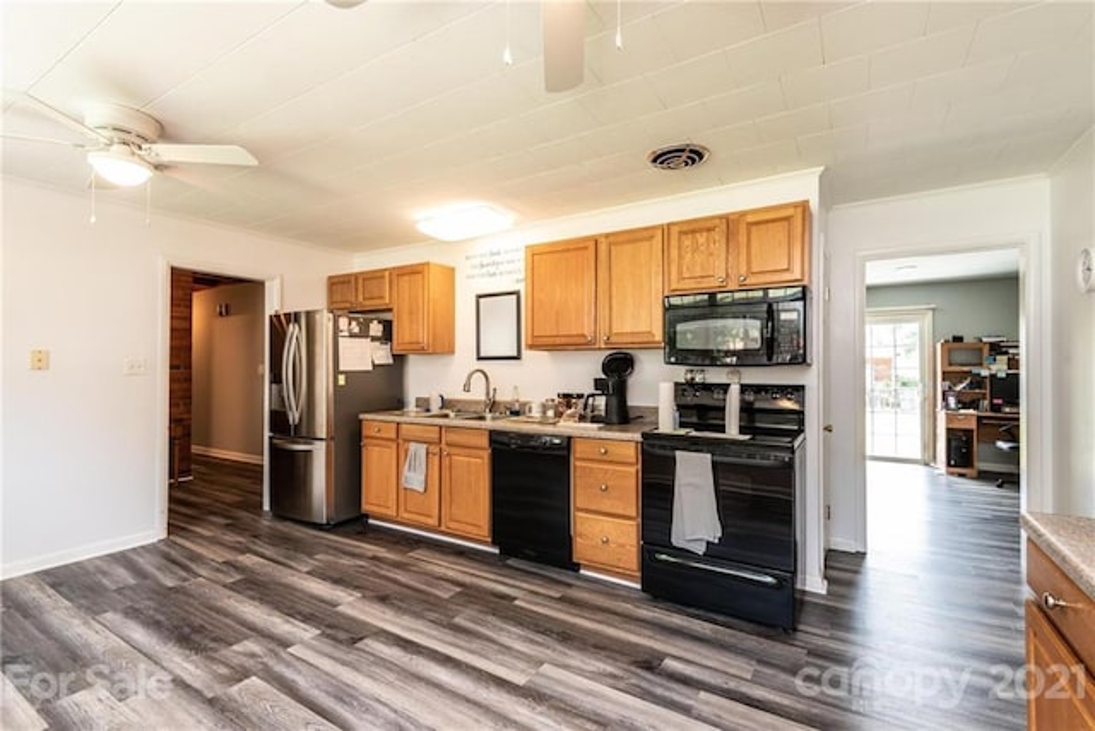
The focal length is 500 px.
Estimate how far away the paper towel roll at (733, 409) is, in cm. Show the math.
Endpoints: (733, 382), (731, 435)
Physical size ≈ 28.8 cm
Apparent size = √((733 − 731)² + (435 − 382)²) = 53 px
Depth = focal length × physical size ÷ apparent size = 500 × 28.8 ÷ 53 = 271.7 cm
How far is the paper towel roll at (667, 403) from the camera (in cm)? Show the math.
Endpoints: (667, 381), (667, 432)
Physical size ≈ 28.8 cm
Apparent size = 432 − 381 = 51 px
Depth = focal length × physical size ÷ apparent size = 500 × 28.8 ÷ 51 = 282.4 cm
